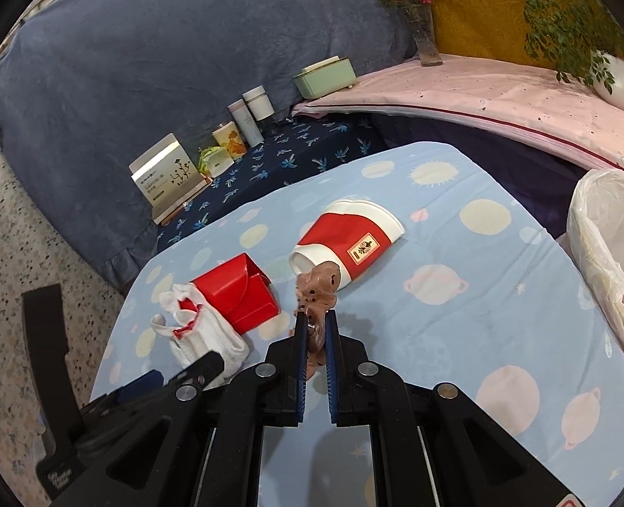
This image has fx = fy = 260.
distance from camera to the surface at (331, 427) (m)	0.145
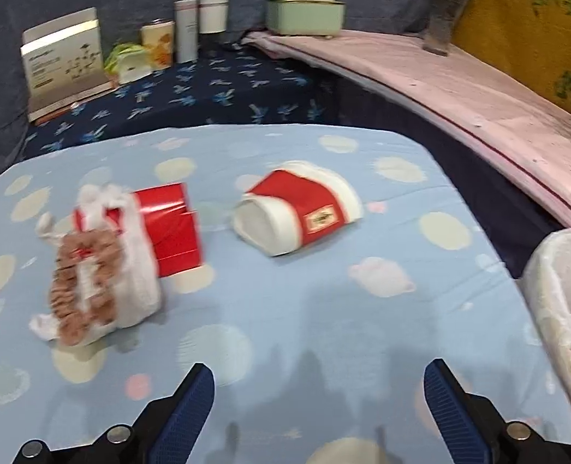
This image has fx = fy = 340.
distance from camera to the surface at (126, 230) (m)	0.214
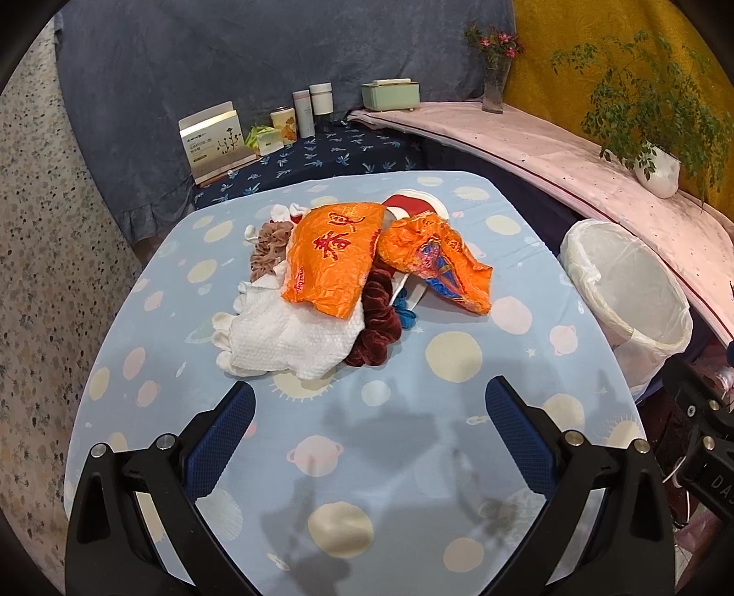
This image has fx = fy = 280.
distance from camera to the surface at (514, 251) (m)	0.334
